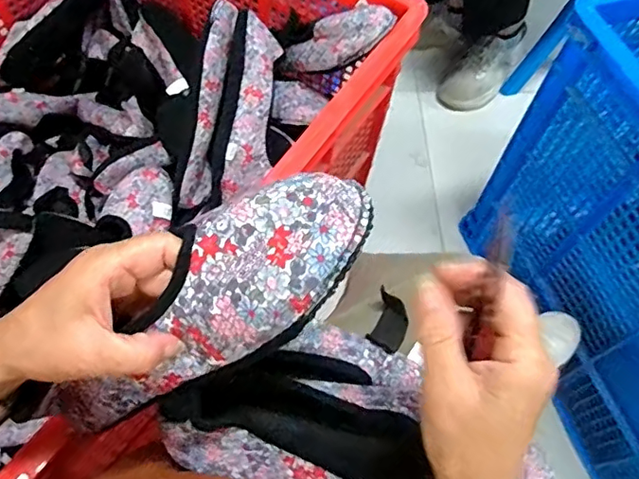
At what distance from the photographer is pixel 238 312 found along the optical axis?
11.19 inches

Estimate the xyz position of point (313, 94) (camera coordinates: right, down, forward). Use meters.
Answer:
(-0.008, -0.189, 0.712)

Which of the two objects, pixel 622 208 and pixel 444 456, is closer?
pixel 444 456

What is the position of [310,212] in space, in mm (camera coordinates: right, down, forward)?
(-5, -14, 290)

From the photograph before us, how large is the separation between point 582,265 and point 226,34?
0.613m

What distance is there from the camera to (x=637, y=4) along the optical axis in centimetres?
74.4

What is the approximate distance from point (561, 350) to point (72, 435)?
27.87 inches

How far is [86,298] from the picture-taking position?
278 millimetres

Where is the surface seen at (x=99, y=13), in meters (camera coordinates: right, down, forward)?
(-0.381, -0.391, 0.930)

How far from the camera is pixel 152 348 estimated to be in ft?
0.959

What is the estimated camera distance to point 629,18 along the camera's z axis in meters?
0.762

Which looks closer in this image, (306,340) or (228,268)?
(228,268)

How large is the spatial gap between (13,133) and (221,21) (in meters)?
0.418

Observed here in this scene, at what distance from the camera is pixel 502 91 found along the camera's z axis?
4.522 feet

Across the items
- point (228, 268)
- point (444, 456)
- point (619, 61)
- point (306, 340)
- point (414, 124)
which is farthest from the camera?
point (414, 124)

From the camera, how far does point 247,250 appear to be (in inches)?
11.45

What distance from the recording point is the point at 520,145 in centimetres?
91.4

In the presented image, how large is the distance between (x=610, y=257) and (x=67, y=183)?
809 mm

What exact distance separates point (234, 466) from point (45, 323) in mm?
168

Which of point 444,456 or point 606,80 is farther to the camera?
point 606,80

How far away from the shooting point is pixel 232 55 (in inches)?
27.69

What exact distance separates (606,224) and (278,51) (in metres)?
0.504

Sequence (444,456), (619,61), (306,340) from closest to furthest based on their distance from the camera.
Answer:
(444,456)
(306,340)
(619,61)
